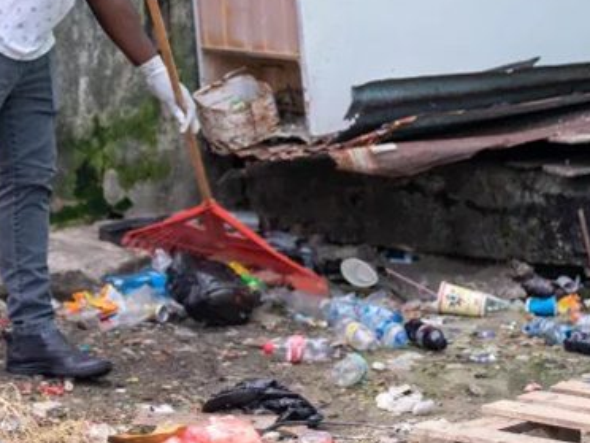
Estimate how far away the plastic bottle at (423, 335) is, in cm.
646.9
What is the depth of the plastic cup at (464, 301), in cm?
697.7
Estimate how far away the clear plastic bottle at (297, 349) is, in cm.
638.7
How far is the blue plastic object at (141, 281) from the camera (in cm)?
703.5
